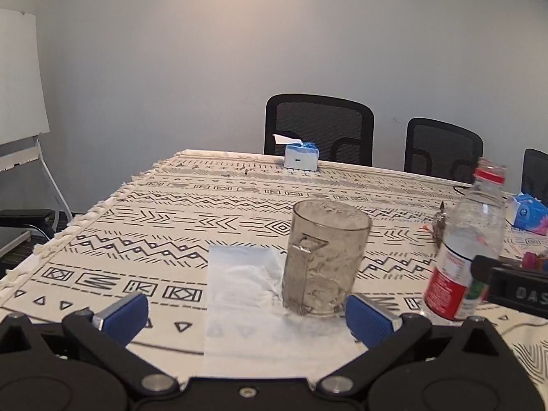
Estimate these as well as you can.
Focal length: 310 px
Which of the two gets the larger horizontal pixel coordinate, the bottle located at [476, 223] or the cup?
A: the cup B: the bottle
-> B
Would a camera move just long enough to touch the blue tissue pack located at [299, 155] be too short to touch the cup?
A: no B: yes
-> A
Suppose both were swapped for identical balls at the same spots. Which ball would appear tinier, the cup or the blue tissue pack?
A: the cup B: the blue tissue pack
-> B
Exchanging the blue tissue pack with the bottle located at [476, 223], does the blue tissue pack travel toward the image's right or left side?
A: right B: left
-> A
